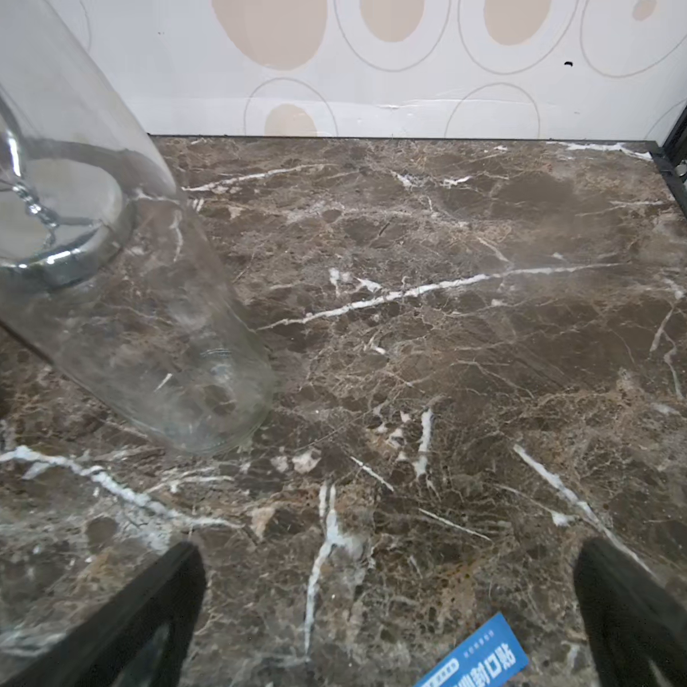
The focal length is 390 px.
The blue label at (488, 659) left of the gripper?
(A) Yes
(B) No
B

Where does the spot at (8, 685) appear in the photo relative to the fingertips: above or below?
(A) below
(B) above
A

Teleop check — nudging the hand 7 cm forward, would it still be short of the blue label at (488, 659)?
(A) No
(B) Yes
A

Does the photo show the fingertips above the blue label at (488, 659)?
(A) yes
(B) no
A

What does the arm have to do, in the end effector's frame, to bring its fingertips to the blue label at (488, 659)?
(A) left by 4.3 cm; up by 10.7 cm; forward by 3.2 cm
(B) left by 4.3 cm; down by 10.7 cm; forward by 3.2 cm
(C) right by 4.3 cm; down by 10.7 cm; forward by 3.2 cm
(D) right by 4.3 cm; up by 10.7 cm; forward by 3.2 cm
C

